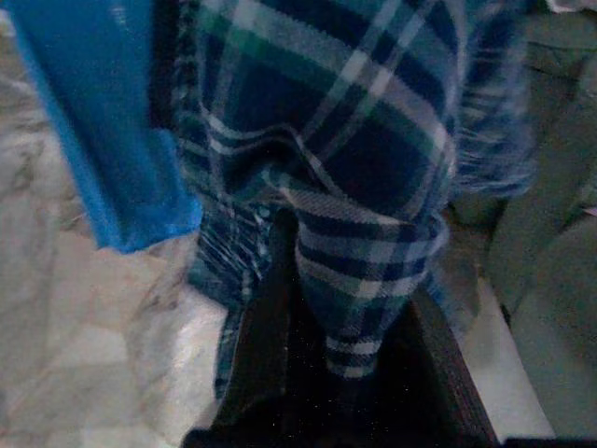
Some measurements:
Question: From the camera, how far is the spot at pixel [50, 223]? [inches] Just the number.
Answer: 39.6

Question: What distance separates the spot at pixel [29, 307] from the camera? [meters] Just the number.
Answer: 0.863

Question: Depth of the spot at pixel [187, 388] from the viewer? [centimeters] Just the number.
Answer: 75.8

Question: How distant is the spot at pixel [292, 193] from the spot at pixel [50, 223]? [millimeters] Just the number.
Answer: 1153

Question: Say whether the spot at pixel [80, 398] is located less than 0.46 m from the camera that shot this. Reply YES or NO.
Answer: NO

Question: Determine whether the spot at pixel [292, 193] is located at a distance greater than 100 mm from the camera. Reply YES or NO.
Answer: NO

